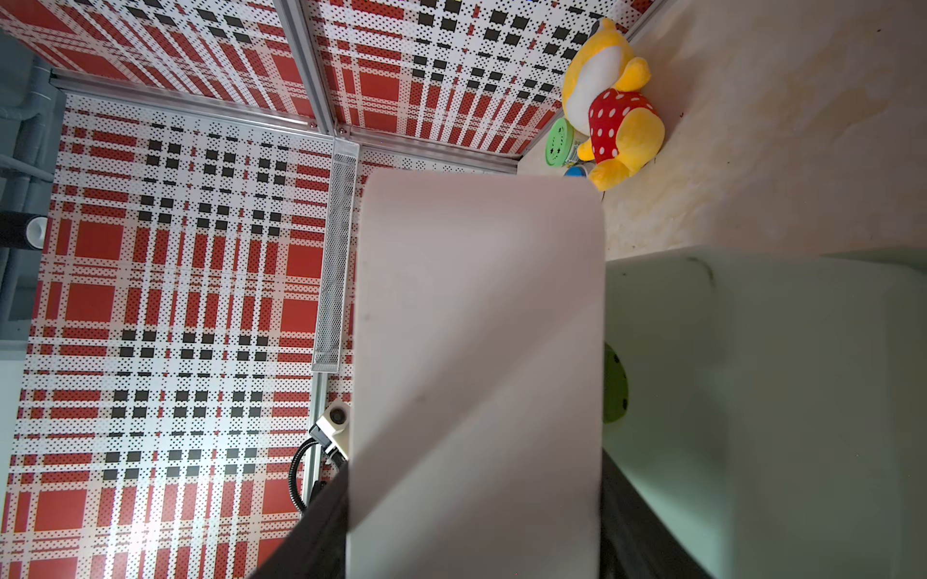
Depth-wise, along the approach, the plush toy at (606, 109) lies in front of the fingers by 0.35 m.
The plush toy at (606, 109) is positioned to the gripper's right.
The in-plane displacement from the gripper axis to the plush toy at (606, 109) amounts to 0.16 m to the right and 0.09 m up.
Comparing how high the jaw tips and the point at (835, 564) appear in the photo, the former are higher.
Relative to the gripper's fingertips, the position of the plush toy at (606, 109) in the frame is higher.
